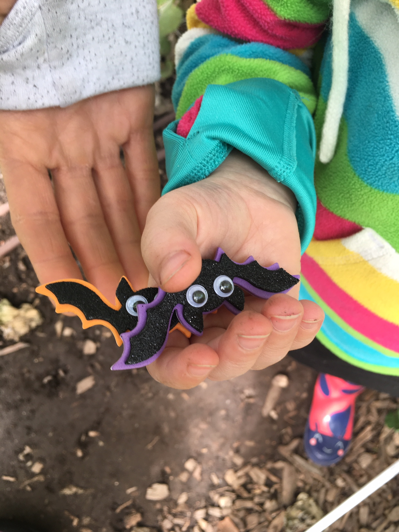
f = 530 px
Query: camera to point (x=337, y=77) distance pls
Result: Approx. 26.2 cm.
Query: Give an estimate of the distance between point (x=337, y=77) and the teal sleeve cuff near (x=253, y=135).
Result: Approx. 5.7 cm.
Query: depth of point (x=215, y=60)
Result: Approx. 27.9 cm.
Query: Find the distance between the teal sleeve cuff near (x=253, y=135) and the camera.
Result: Approx. 24.3 cm.
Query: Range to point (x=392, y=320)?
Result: Approx. 30.1 cm.
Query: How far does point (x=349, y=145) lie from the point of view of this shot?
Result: Approx. 27.2 cm.
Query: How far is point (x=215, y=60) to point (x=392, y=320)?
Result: Approx. 17.3 cm.
